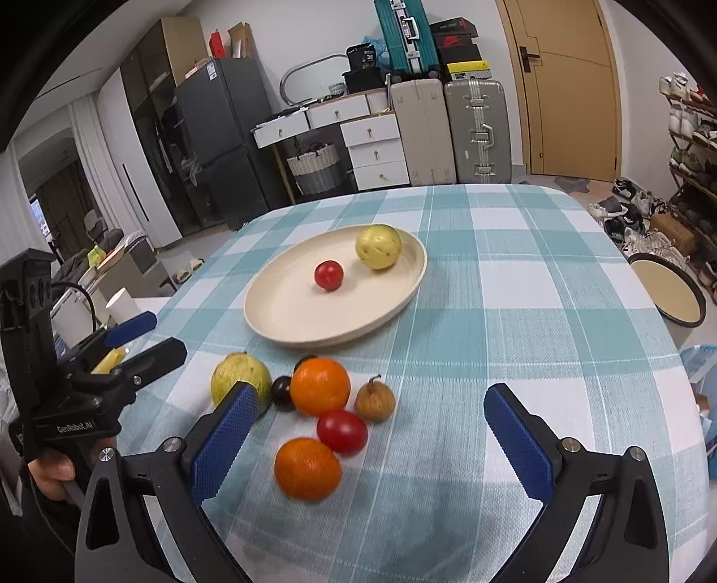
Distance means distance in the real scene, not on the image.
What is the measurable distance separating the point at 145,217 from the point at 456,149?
3.60m

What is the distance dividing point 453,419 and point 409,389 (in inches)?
1.68

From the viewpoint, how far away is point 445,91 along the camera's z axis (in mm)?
1228

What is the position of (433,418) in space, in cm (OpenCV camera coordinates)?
(4.4, 7.7, 18.0)

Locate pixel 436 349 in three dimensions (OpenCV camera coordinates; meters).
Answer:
(0.055, 0.033, 0.226)

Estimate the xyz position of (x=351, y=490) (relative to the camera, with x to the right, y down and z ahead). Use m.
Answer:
(-0.013, 0.119, 0.153)

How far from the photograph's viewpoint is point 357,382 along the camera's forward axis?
0.22 meters

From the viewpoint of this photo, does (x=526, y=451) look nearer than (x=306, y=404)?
Yes

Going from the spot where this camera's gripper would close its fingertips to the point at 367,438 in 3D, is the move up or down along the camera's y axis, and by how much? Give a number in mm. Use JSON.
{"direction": "down", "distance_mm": 49}

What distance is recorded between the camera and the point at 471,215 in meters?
0.40

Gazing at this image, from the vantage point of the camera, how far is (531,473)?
63mm

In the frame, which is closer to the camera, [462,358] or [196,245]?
[462,358]

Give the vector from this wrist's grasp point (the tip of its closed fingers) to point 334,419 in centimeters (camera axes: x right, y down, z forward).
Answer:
(-2.5, 3.4, 3.6)

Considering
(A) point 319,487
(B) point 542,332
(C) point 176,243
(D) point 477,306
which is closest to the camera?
(A) point 319,487

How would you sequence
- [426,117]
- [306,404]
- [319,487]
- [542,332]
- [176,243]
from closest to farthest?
[319,487]
[306,404]
[542,332]
[426,117]
[176,243]

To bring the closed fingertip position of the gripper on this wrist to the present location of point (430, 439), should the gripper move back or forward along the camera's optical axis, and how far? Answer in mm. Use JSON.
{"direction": "forward", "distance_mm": 40}

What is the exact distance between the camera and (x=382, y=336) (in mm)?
251

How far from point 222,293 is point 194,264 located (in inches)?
73.71

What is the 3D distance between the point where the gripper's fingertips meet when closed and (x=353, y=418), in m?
0.05

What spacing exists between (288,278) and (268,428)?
0.21 m

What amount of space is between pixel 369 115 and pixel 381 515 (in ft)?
6.37

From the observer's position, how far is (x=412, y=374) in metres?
0.21

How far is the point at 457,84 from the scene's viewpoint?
1153 millimetres

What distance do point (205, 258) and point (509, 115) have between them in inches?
109.77

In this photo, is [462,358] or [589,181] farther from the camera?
[589,181]

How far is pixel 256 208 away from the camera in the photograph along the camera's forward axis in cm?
206.1

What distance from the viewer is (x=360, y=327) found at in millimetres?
227
